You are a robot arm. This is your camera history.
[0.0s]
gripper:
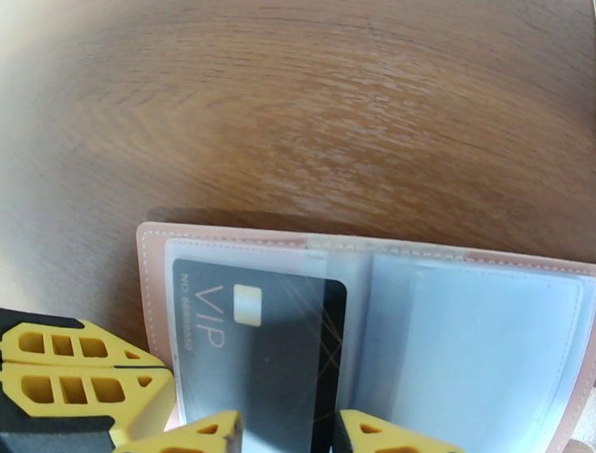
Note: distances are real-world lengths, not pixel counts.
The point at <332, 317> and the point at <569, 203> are 0.079 m apart.
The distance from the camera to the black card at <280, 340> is 0.092 m.
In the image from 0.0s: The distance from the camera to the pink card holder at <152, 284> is 0.111 m.
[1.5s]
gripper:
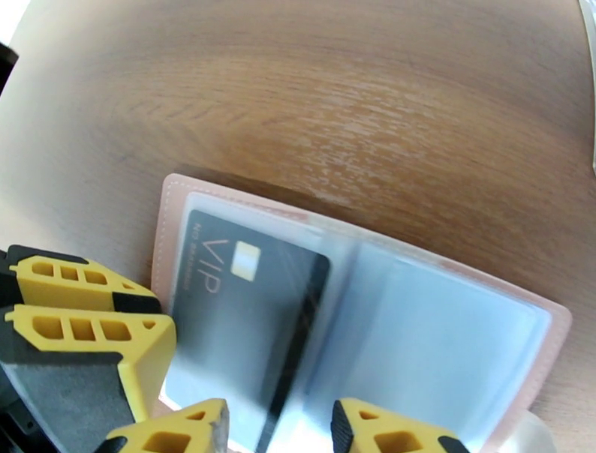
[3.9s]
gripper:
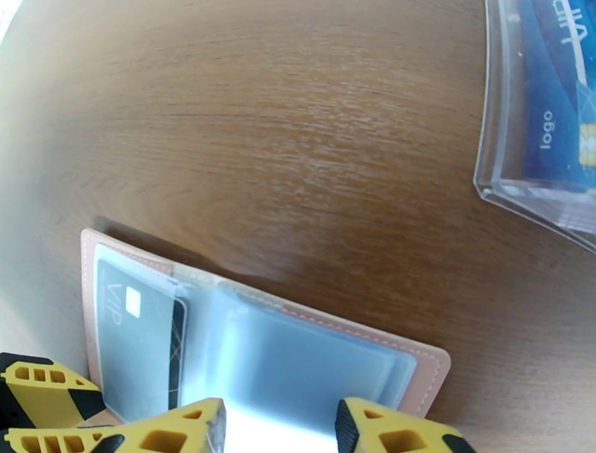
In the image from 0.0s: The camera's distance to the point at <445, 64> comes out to 0.082 m.
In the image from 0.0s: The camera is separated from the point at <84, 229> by 0.123 m.
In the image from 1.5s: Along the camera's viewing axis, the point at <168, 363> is 0.099 m out.
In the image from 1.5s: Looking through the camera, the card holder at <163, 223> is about 0.123 m away.
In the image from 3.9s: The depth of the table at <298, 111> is 0.096 m.
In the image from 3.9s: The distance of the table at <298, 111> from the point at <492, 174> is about 0.065 m.
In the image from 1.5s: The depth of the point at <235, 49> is 0.110 m.
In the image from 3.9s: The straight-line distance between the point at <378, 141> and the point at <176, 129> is 0.076 m.
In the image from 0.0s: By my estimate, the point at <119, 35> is 0.112 m from the camera.
